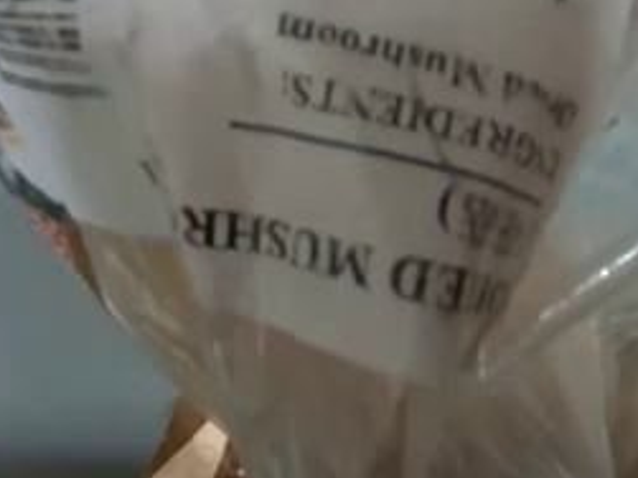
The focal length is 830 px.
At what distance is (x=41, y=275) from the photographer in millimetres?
111

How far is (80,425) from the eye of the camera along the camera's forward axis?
0.12m

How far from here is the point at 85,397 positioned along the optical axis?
0.372 feet

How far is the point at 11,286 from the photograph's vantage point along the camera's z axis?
11.3 centimetres

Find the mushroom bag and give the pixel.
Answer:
(405,169)

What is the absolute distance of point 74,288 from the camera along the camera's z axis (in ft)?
0.36
